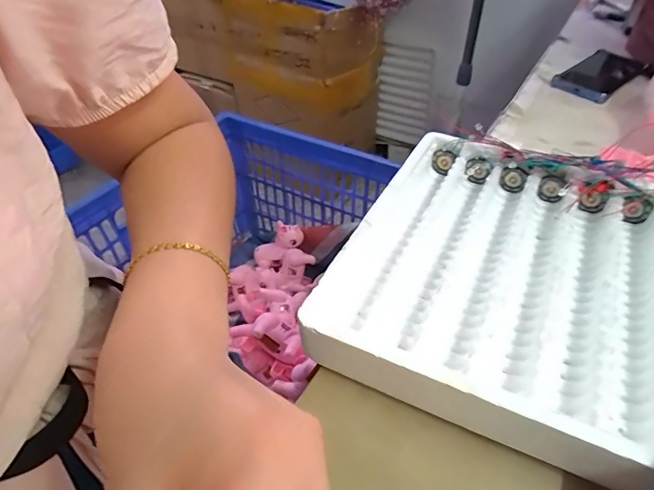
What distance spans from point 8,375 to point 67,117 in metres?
0.132

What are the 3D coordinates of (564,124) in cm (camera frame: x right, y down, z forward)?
(28.8, -14.6, 49.7)

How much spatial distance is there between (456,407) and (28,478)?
0.697ft

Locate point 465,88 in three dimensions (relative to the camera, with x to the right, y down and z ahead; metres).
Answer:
(0.424, -0.479, 1.286)

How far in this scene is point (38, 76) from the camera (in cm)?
20.6

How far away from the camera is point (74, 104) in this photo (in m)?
0.233

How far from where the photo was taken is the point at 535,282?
0.991 ft

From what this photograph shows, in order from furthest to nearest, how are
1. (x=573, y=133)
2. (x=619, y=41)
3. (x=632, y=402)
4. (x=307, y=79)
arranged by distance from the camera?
(x=307, y=79)
(x=619, y=41)
(x=573, y=133)
(x=632, y=402)

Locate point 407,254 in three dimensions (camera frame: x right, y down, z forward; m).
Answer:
(0.063, 0.007, 0.332)

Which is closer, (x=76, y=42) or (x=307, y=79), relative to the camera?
(x=76, y=42)

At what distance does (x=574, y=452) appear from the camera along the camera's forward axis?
7.89 inches

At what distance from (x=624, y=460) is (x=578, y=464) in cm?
2.4

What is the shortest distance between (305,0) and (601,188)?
3.845 ft

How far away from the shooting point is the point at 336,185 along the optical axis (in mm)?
1095

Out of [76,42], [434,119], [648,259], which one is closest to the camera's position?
[76,42]

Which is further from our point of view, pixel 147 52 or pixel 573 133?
pixel 573 133

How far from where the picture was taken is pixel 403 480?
22.2cm

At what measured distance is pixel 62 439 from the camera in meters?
0.237

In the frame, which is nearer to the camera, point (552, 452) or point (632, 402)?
point (552, 452)

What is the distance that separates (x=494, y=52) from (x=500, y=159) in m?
0.878

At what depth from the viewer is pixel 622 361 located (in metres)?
0.253

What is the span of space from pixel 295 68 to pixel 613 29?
2.736 ft

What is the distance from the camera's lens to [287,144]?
1.102 metres
